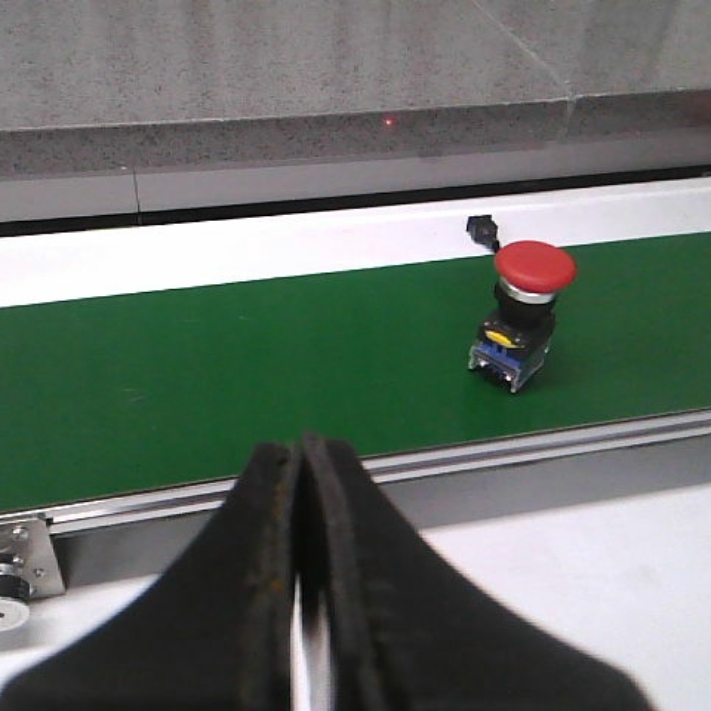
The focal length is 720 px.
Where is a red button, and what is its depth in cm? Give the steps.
Position in the image: (536, 267)
Endpoints: (496, 266), (575, 266)
Apparent size = 575 - 496 = 79 px
True size ≈ 3.7 cm
Depth = focal length * true size / apparent size = 720 * 3.7 / 79 = 33.7 cm
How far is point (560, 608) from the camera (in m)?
0.377
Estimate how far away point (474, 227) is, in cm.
62.2
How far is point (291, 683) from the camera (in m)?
0.071
